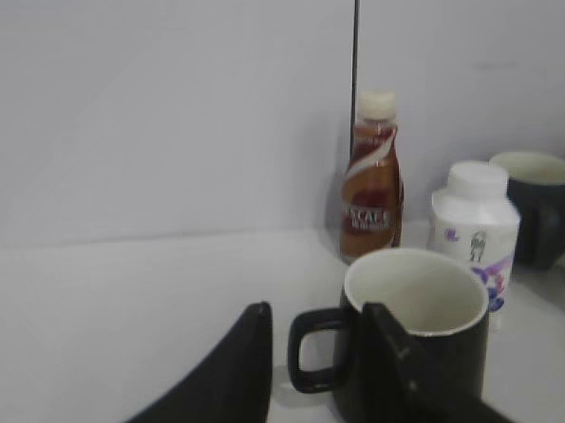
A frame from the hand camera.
Question: If the dark mug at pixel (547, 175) tows the handle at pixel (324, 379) behind it, which way is the pair heading in the image, right or left?
Answer: Right

Question: If the handle were pushed straight toward the dark mug, which way would it move from the camera's view, right or left?
Answer: Right

Question: Suppose the dark mug and the handle were aligned directly in front of the lens, one behind the other. Which would be hidden, the dark mug or the handle?
Answer: The dark mug

Question: If someone said the handle is nearer the camera than the dark mug, would they be right or wrong?
Answer: Right

